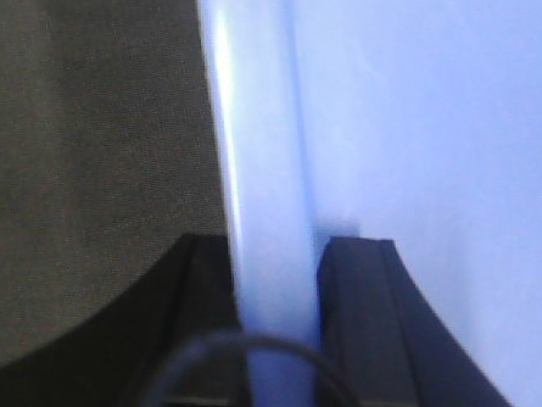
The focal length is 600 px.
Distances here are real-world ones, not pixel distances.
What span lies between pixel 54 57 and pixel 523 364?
0.937ft

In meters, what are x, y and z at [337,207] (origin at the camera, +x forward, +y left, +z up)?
(0.149, -0.017, -0.001)

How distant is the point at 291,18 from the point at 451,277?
0.248 ft

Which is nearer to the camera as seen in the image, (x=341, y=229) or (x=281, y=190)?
(x=281, y=190)

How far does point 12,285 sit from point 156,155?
0.101 meters

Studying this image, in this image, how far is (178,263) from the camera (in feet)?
0.322

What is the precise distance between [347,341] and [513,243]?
3.38 inches

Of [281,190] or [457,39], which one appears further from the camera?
[457,39]

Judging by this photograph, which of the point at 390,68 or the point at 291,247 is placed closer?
the point at 291,247

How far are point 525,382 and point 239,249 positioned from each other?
3.84 inches

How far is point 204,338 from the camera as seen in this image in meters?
0.082

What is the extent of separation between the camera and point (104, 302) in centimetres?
32.6

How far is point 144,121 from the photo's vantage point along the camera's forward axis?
33.2 cm

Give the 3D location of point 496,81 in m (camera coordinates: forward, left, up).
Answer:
(0.144, -0.054, 0.030)

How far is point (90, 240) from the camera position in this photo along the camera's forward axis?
327 millimetres

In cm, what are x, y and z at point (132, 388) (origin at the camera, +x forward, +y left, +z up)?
(6.6, 1.5, -1.9)

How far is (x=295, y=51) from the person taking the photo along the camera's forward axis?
0.132m

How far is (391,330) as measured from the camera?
8.4 cm

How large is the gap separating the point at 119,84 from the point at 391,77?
22.5 cm

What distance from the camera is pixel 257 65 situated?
10.2 cm

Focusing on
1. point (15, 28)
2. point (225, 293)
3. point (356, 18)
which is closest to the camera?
point (225, 293)

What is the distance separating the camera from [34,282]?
0.325 meters

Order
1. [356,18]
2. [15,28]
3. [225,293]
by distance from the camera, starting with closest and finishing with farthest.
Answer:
[225,293] → [356,18] → [15,28]
